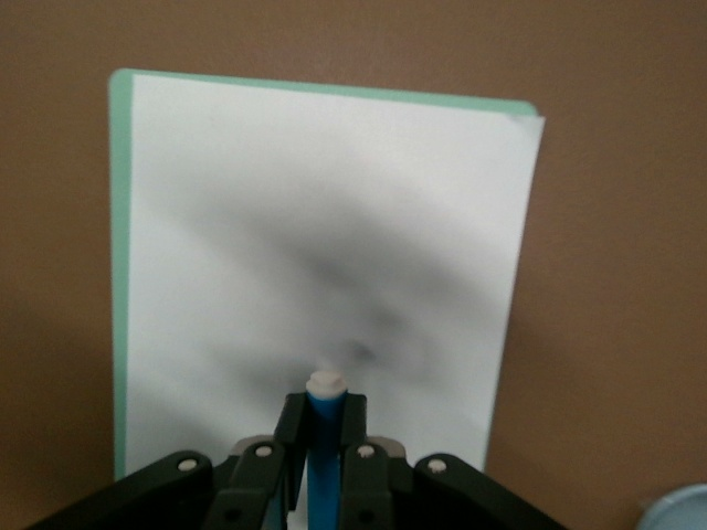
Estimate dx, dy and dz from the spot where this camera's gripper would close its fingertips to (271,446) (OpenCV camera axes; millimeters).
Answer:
(-13, -9, -43)

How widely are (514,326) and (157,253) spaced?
0.20 m

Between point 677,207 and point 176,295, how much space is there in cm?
27.5

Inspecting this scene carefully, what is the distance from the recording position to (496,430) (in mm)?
247

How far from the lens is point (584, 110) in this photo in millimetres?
216

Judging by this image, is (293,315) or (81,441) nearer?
(293,315)

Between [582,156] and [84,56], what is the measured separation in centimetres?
26.4

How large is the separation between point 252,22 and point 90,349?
0.20 meters

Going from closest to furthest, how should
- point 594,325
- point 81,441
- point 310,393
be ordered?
point 310,393 < point 594,325 < point 81,441

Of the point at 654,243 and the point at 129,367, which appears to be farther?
the point at 129,367

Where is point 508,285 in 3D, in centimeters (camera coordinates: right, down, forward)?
(8.3, 1.0, 23.1)

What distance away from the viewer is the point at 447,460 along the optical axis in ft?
0.36

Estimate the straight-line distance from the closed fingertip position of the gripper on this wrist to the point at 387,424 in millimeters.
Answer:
94

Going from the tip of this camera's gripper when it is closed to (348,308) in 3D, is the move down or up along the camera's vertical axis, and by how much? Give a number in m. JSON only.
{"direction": "up", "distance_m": 0.037}

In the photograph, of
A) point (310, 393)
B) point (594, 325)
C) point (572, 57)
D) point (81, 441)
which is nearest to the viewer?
point (310, 393)

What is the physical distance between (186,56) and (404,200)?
0.14m

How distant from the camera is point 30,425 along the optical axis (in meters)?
0.26

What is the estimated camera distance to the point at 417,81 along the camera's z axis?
0.711 ft

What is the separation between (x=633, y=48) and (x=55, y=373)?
0.36 m

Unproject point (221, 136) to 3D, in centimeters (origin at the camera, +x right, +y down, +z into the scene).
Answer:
(-7.1, -6.9, 22.4)

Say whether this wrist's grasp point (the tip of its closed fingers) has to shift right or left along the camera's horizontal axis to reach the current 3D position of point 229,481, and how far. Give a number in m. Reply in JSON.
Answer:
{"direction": "left", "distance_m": 0.021}

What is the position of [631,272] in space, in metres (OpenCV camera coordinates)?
(0.149, 0.003, 0.229)

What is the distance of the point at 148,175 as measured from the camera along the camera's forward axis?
0.750ft

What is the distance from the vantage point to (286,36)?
21.5 cm

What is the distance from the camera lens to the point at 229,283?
9.32 inches

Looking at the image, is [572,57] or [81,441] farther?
[81,441]

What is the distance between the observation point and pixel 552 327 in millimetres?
236
